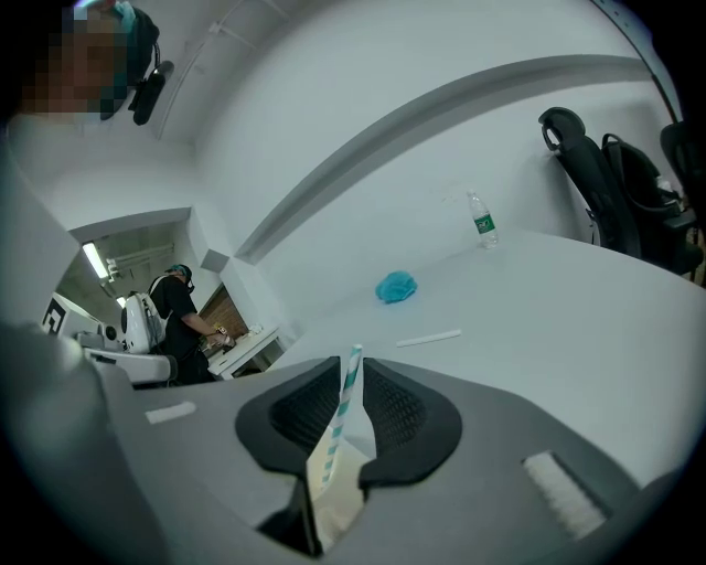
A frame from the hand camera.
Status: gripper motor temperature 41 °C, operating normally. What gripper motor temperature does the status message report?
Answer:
The reported gripper motor temperature is 41 °C.
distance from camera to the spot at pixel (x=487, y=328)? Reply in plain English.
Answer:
Looking through the camera, the spot at pixel (x=487, y=328) is about 9.0in away.
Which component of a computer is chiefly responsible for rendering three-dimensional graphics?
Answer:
The graphics processing unit (GPU)
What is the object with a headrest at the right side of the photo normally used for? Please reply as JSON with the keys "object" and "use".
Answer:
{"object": "office chair", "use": "sitting at a desk or table"}
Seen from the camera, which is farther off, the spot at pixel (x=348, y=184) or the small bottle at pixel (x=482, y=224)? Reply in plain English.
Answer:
Between the spot at pixel (x=348, y=184) and the small bottle at pixel (x=482, y=224), the object deeper in the scene is the spot at pixel (x=348, y=184).
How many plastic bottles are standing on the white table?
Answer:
One bottle
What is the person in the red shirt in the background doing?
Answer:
The person in the background is wearing a black shirt, not a red one, and appears to be working at a table.
